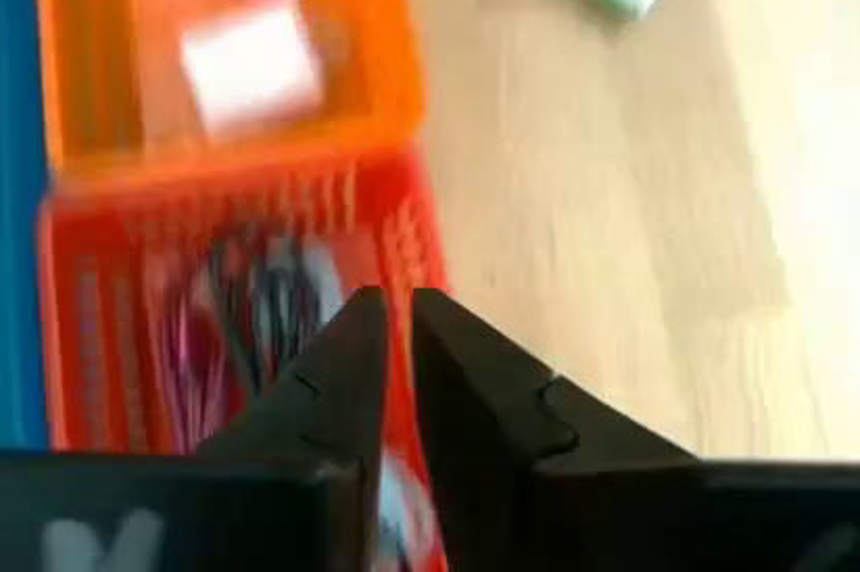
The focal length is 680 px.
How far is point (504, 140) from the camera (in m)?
0.252
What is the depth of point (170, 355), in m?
0.221
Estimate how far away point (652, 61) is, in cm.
25.8
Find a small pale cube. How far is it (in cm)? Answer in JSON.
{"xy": [251, 63], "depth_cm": 23.0}
